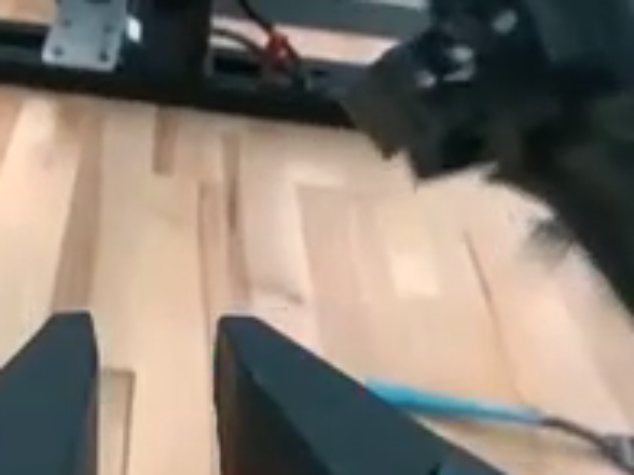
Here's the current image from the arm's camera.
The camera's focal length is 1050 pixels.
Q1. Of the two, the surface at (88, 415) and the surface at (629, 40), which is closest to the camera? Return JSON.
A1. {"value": "surface at (88, 415)"}

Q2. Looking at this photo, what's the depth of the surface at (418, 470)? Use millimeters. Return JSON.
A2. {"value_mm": 76}

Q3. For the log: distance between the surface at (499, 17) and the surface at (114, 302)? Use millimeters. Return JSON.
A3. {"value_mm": 238}

